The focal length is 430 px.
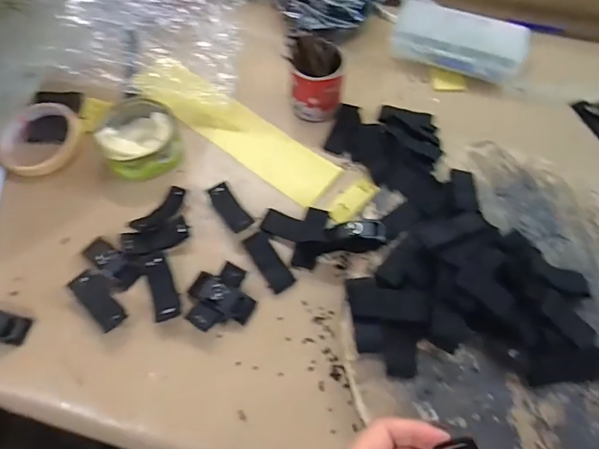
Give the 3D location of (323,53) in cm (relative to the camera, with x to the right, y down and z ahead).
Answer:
(2.8, -20.3, 49.4)

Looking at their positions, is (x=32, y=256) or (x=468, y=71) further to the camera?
(x=468, y=71)

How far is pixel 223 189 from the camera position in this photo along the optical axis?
0.46 metres

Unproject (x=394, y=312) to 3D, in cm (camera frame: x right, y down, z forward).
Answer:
(8.4, 7.7, 38.2)

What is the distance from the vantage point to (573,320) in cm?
37.4

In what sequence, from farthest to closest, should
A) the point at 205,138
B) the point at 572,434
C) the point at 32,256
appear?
the point at 205,138
the point at 32,256
the point at 572,434

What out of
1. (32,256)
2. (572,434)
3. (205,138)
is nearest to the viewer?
(572,434)

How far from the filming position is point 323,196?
1.520 feet

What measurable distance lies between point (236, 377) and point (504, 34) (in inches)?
20.41

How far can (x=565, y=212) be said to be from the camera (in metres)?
0.45

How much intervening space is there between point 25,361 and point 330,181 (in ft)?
1.08

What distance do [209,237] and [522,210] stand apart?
32.7 centimetres

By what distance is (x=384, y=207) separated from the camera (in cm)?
44.8

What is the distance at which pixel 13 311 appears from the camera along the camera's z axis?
40.4 centimetres

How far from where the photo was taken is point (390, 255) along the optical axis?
0.41m

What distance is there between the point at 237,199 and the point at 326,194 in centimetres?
9.6

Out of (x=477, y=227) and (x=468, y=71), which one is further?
(x=468, y=71)

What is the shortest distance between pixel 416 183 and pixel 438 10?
0.888 feet

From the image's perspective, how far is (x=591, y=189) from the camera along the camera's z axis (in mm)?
467

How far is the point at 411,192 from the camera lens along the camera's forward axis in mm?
445

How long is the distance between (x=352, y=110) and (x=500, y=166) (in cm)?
18.5

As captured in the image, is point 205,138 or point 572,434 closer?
point 572,434

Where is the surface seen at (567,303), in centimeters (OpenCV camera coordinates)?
(23.5, 6.9, 37.6)
